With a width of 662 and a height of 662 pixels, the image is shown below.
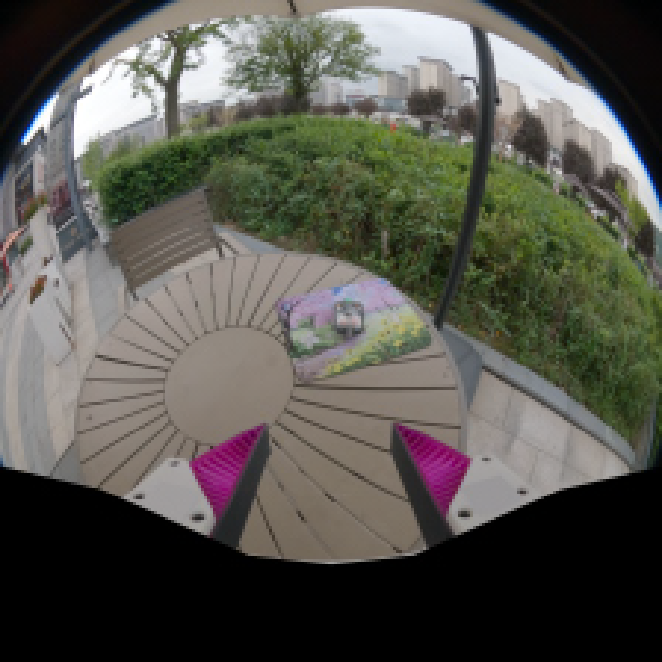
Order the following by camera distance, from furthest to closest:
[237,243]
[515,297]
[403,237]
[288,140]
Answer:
[288,140]
[403,237]
[515,297]
[237,243]

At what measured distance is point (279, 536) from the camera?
10.12 inches

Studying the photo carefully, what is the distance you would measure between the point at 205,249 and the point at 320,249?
1.188 m

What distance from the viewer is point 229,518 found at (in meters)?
0.071

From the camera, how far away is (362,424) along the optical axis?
1.233 ft

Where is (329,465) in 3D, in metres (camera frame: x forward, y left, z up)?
(0.333, 0.003, -0.193)

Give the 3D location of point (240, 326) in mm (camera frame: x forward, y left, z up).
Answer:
(514, 187, 7)

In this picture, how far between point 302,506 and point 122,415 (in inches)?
15.01

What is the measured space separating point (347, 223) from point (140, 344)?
67.88 inches

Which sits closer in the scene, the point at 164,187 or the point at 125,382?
the point at 125,382

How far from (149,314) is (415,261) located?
1551mm

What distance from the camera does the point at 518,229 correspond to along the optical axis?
46.00 inches

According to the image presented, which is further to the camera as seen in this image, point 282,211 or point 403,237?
point 282,211

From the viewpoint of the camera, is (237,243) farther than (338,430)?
Yes

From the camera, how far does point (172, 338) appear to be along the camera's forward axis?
1.603 feet

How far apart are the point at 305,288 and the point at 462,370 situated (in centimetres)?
100.6

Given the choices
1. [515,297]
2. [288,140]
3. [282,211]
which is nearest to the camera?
[515,297]

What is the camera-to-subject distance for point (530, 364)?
1.327 m

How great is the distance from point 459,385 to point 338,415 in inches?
8.72

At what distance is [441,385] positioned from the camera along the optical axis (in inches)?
16.39

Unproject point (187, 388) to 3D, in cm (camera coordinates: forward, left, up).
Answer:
(41.1, 26.2, -10.6)

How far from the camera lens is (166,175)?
2.394 m

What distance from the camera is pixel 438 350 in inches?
18.46
